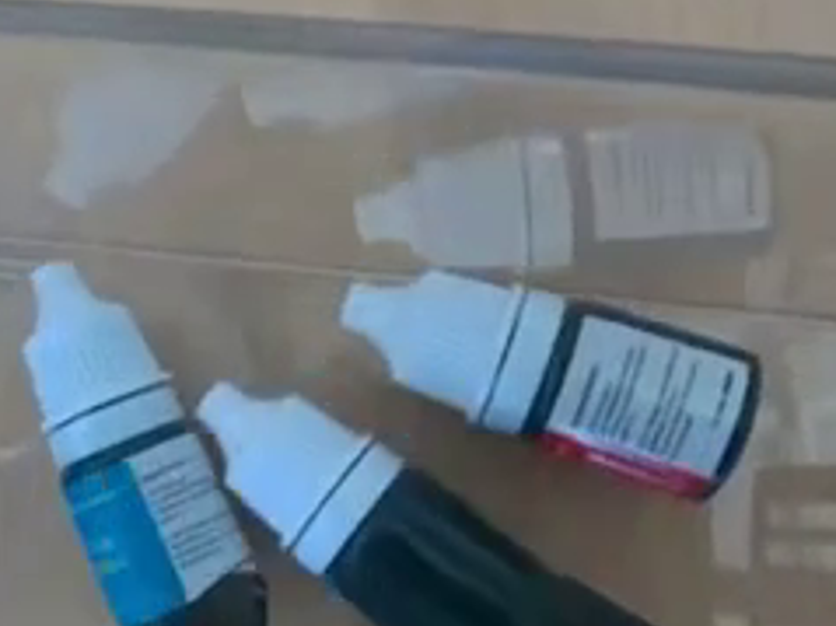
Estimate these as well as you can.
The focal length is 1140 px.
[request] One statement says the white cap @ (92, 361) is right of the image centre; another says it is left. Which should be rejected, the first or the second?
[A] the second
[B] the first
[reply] [B]
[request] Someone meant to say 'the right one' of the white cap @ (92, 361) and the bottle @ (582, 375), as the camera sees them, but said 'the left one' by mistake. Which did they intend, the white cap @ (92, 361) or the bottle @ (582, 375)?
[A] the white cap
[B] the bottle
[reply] [B]
